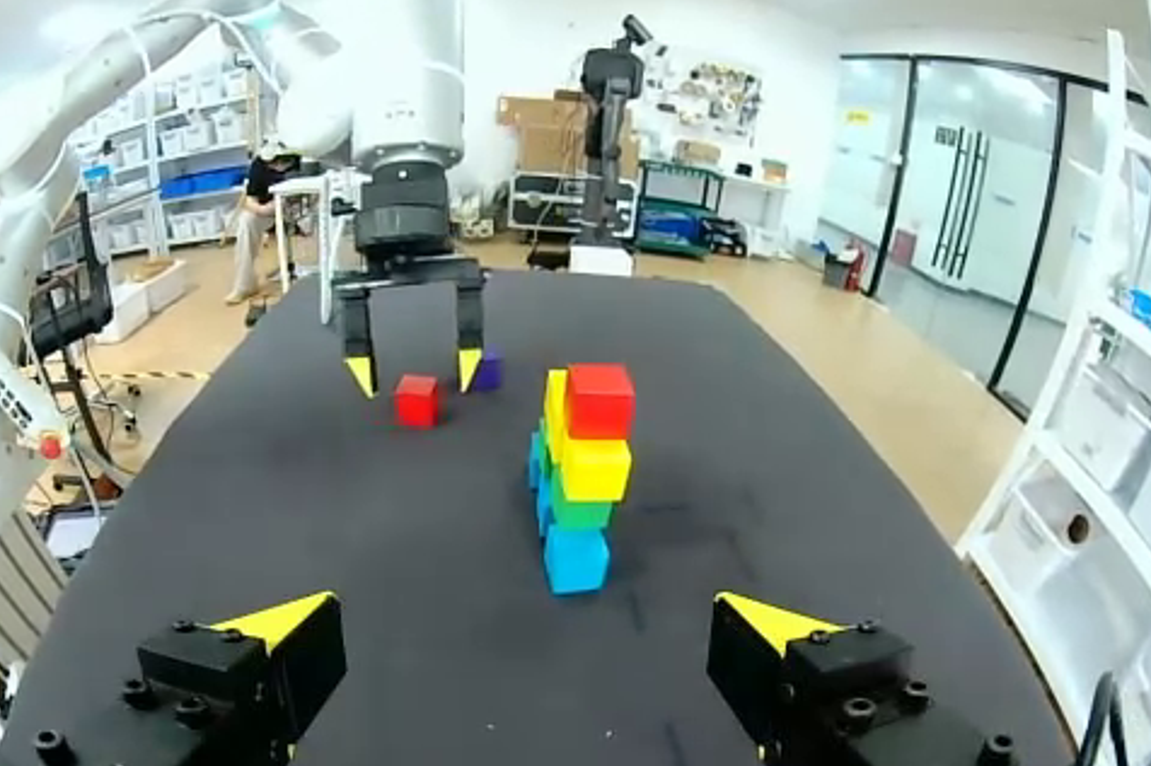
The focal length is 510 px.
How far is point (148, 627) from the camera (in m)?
0.220
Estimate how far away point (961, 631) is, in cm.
25.3
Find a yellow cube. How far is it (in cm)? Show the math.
Pixel: (596, 465)
Opposite edges: (559, 469), (629, 469)
Span in the image = 629 - 559 = 70 px
Physical span ≈ 3.6 cm
Depth = focal length · physical span / span in the image = 510 · 3.6 / 70 = 26.2 cm
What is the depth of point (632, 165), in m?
3.672
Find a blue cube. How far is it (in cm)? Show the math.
Pixel: (574, 549)
Opposite edges: (545, 558), (608, 558)
Span in the image = 608 - 545 = 63 px
Physical span ≈ 3.5 cm
Depth = focal length · physical span / span in the image = 510 · 3.5 / 63 = 28.3 cm
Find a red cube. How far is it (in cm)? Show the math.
Pixel: (603, 402)
Opposite edges: (599, 366), (599, 438)
Span in the image = 438 - 366 = 72 px
Physical span ≈ 3.8 cm
Depth = focal length · physical span / span in the image = 510 · 3.8 / 72 = 26.9 cm
